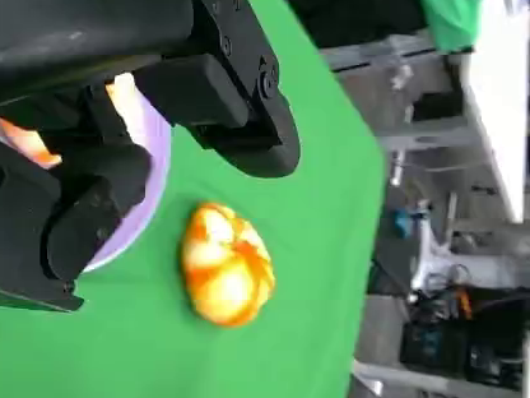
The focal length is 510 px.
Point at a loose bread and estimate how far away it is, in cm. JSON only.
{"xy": [224, 263], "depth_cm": 41.0}
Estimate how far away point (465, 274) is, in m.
2.601
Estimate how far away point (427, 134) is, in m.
1.332
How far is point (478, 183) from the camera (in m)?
3.957
